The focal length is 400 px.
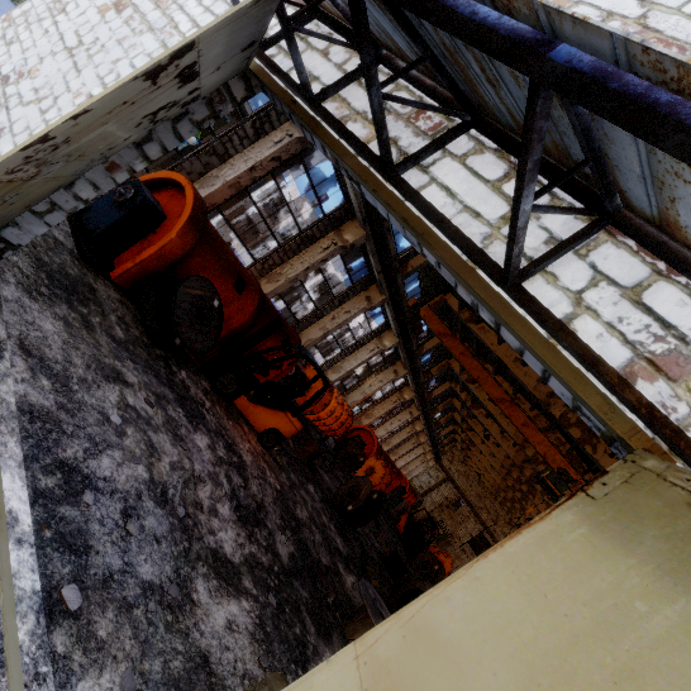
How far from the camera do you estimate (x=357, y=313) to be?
1959cm

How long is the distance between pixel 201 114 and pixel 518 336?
4.65 meters

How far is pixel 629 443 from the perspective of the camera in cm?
215

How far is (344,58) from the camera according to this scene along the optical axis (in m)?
4.54

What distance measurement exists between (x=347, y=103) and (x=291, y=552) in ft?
24.5

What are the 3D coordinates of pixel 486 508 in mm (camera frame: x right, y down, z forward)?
(17939, 20737, 50131)

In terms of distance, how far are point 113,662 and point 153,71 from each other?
434 cm

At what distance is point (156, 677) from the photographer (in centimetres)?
339

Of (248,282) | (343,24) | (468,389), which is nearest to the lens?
(343,24)

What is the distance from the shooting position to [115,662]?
10.3 ft

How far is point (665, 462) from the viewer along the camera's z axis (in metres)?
1.93

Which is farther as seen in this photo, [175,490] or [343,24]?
[175,490]

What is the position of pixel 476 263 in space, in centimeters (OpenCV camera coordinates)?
(93, -57, 290)

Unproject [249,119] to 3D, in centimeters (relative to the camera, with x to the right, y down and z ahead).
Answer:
(-266, -627, 1170)

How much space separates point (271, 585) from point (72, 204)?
608cm

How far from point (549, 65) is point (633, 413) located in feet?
5.84

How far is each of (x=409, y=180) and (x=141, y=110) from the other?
233 centimetres

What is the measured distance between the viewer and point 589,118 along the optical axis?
186 centimetres

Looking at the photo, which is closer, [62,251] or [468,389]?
[62,251]

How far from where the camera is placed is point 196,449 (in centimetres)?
676

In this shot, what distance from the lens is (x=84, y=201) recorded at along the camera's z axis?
5.09m

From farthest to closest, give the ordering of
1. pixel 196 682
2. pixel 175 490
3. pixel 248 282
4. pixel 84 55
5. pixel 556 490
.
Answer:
pixel 556 490 → pixel 248 282 → pixel 84 55 → pixel 175 490 → pixel 196 682
